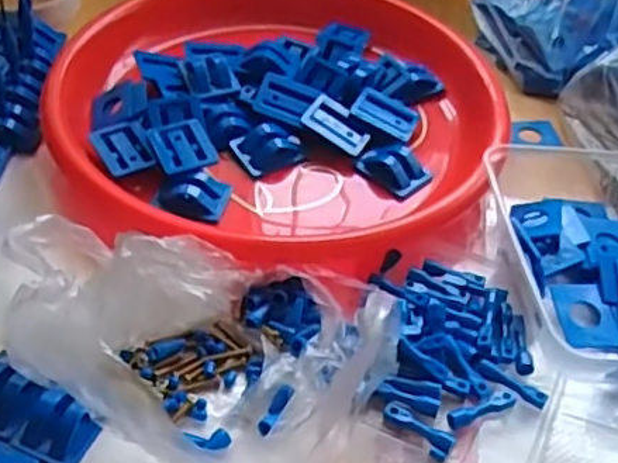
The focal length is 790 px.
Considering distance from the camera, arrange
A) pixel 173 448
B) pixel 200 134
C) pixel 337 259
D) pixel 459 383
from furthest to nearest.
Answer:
pixel 200 134 → pixel 337 259 → pixel 459 383 → pixel 173 448

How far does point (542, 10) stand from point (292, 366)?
375 mm

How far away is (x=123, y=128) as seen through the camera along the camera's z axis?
51.4cm

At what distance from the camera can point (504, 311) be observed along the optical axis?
1.435 ft

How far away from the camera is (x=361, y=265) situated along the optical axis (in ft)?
1.527

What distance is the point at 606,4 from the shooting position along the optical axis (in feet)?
1.882

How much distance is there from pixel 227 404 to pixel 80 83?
267mm

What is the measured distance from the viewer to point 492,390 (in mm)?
397

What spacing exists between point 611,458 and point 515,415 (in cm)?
4.9

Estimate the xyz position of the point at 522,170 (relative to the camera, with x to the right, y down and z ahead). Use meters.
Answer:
(0.156, -0.044, 0.572)

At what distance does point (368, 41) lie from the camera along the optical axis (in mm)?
621

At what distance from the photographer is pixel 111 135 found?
50.9 cm

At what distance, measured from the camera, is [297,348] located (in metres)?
0.407

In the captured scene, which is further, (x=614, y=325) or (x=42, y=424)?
(x=614, y=325)

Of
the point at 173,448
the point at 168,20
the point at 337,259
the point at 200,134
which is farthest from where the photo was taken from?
the point at 168,20

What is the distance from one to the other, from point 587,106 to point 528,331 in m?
0.203

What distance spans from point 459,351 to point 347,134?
0.609 ft

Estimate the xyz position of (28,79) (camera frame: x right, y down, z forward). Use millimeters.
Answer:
(-200, -109, 566)

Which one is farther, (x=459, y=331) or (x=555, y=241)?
(x=555, y=241)

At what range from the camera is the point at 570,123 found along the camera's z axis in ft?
1.866

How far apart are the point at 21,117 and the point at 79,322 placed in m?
0.206

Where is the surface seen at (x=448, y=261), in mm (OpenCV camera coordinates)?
(86, 18, 484)

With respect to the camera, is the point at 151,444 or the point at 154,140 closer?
the point at 151,444
